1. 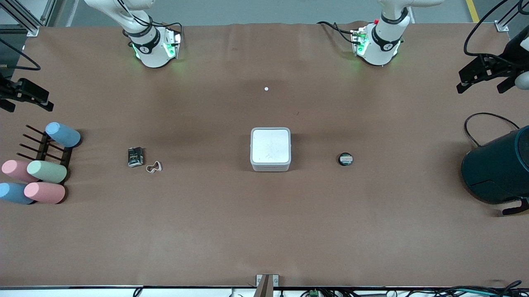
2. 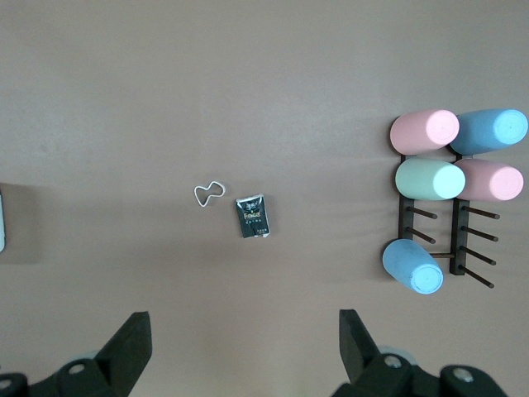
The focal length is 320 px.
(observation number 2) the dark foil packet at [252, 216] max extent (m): 0.08
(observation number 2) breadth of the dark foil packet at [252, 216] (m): 0.05
